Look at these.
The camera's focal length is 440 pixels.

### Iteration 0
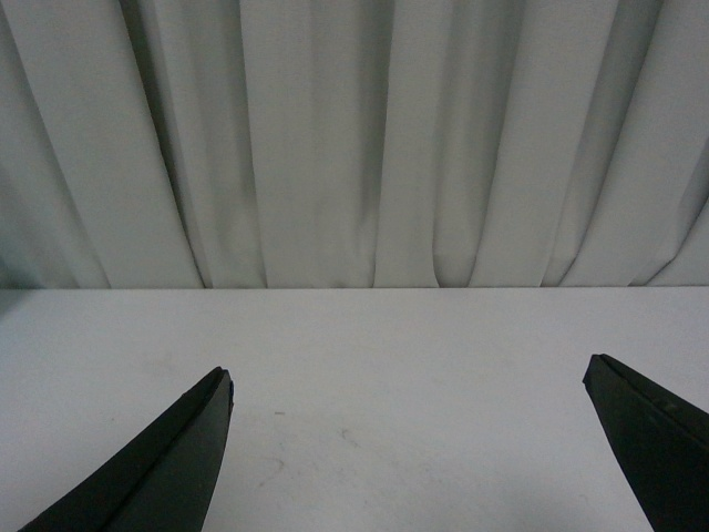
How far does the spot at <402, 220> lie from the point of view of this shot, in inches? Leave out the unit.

20.7

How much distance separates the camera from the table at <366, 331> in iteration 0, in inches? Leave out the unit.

20.8

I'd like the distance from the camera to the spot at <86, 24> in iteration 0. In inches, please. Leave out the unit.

16.0


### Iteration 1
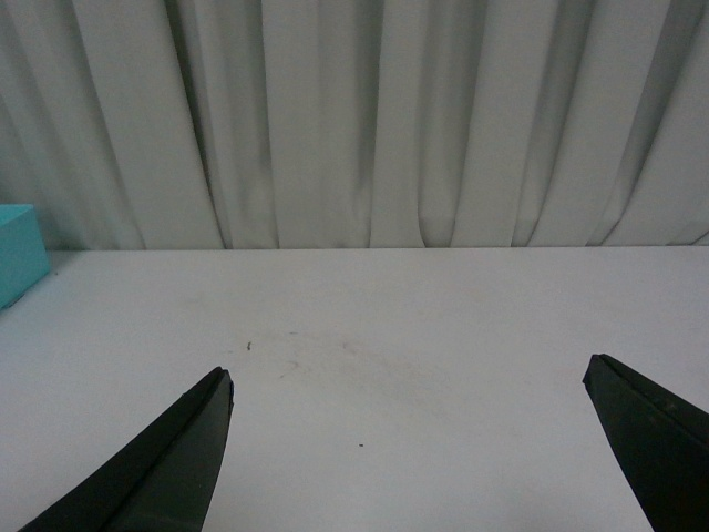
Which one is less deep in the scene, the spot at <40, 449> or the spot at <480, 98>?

spot at <40, 449>

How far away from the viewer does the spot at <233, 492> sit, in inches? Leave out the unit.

13.9

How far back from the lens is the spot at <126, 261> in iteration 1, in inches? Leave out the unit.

27.0

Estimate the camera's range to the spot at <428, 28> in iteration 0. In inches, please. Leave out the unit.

15.8

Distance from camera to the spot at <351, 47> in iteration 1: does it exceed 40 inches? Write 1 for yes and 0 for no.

0

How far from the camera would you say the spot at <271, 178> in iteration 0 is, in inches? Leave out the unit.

19.4

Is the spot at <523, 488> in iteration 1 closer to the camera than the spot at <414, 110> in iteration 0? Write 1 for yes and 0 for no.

1

